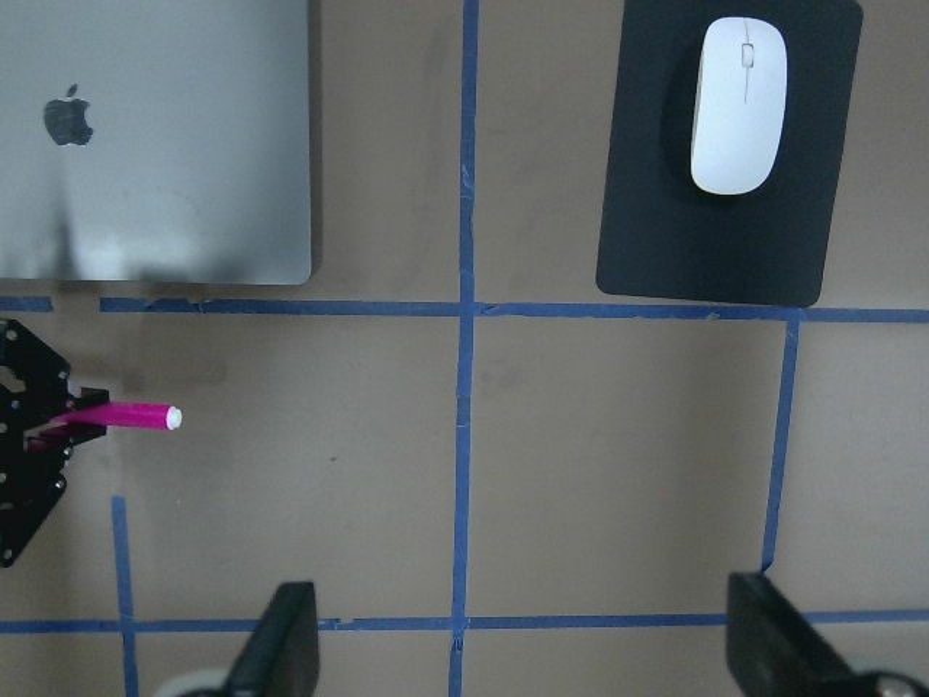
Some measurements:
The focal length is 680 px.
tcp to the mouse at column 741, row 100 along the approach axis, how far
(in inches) 11.8in
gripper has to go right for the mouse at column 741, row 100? yes
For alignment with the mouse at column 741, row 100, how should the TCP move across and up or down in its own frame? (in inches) right by 6.5in, up by 7.3in
